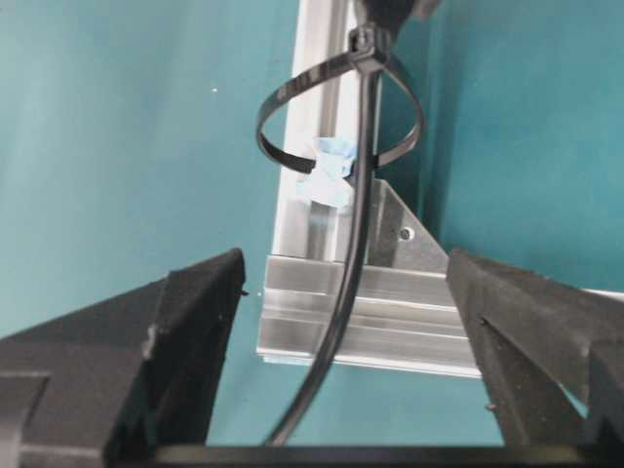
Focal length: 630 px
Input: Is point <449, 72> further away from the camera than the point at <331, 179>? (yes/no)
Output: Yes
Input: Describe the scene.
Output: Silver metal rails meet at a corner with a triangular bracket on a teal surface. A dark cable with a looped tie hangs in front of them, and a small crumpled light-blue piece sits on the upright rail. Dark gripper fingers show at the lower left and right.
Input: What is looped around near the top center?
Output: A black cable tie
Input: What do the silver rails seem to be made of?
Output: Metal, likely aluminum
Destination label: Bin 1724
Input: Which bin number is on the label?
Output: The label says bin 1724.
